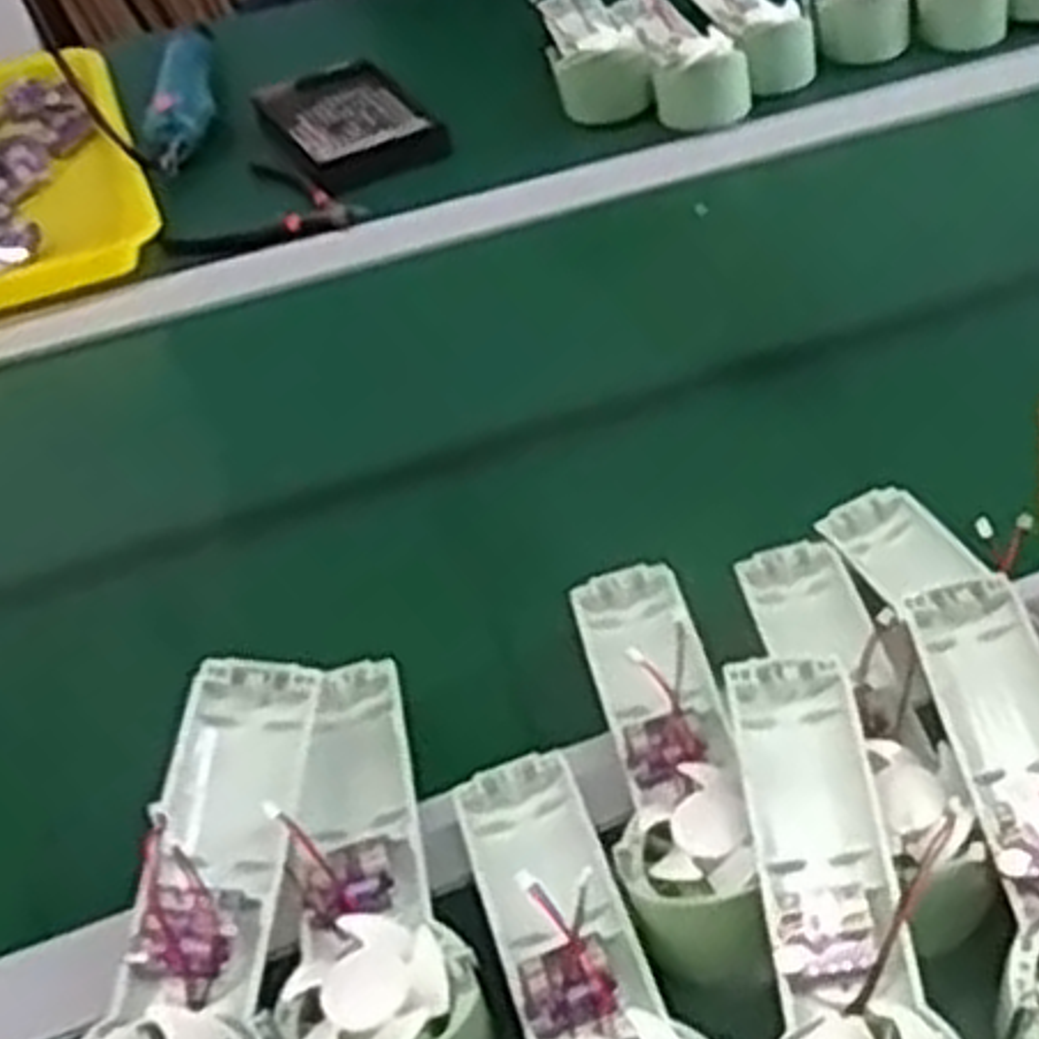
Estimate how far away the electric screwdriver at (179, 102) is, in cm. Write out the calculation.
Edges: (204, 32), (161, 173)
Actual span across the view ~ 10.0 cm
Span in pixels = sqrt((204 - 161)**2 + (173 - 32)**2) = 147 px
Focal length ~ 1520 px
Distance from the camera = focal length * actual span / span in pixels = 1520 * 10.0 / 147 = 103.4 cm
